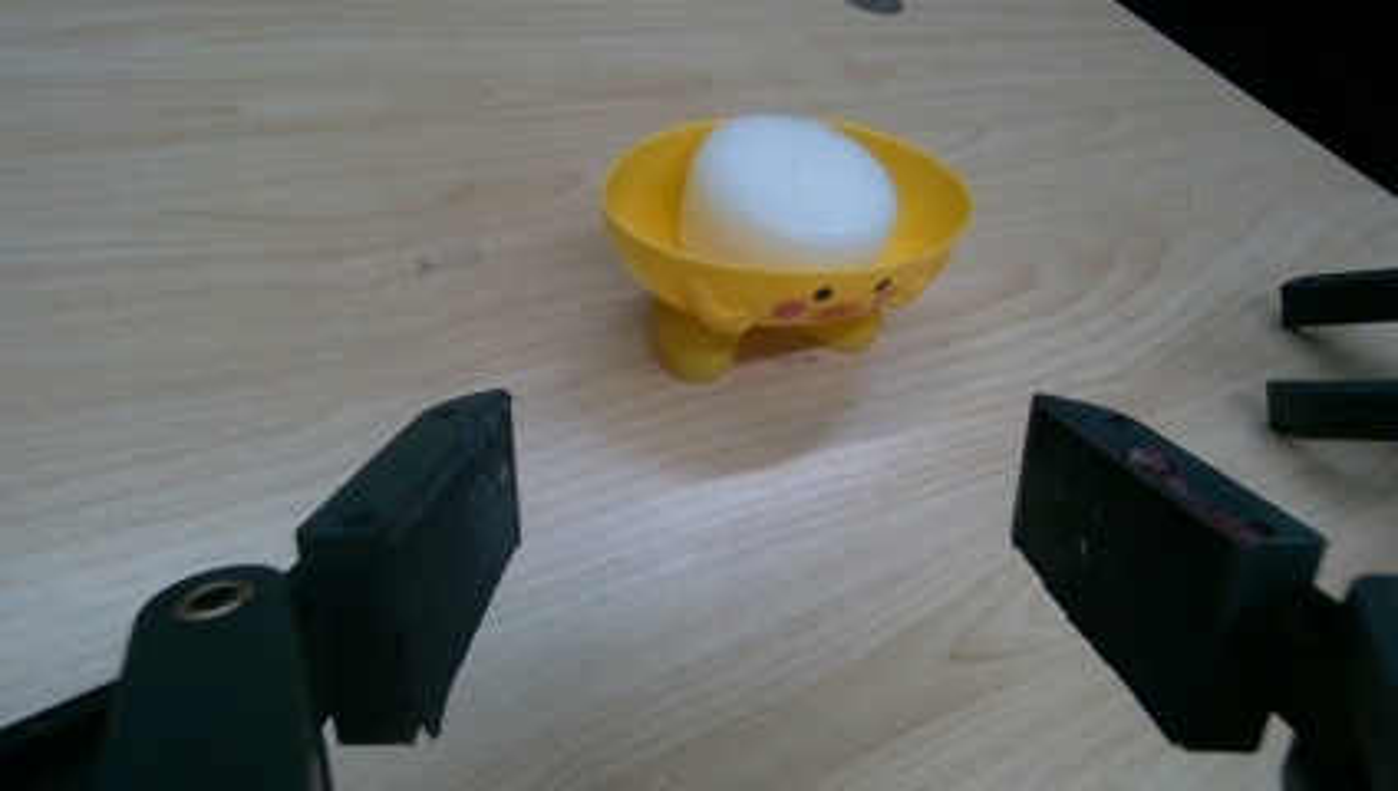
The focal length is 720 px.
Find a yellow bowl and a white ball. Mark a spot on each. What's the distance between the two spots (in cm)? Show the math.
Yellow bowl: at (720, 298), depth ≈ 20.2 cm
White ball: at (789, 205), depth ≈ 20.3 cm
Offset across the image ≈ 3.3 cm
Depth offset = 20.3 − 20.2 = 0.1 cm
Straight-line distance = √(offset across the image² + depth offset²) = √(3.3² + 0.1²) = 3.3 cm
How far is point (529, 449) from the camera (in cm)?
21.1
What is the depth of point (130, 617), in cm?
16.2
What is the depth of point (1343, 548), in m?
0.256
